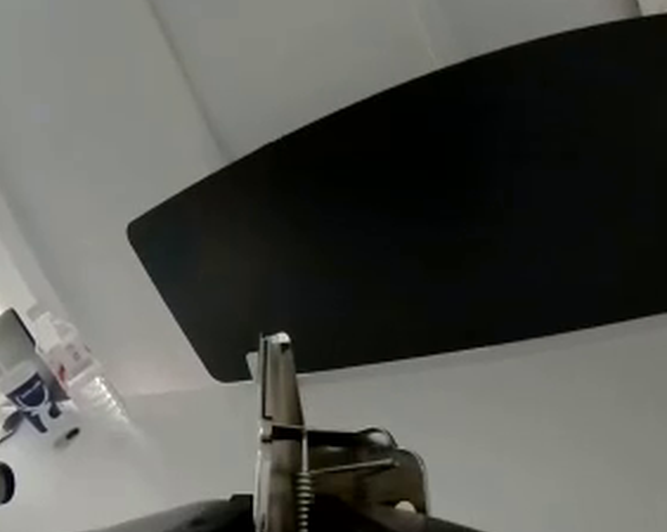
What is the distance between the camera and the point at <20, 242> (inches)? Approx. 23.1 inches
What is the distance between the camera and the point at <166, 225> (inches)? Approx. 14.4 inches
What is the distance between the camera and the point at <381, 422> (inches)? Approx. 12.4 inches
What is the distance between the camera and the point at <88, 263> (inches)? Approx. 21.8 inches
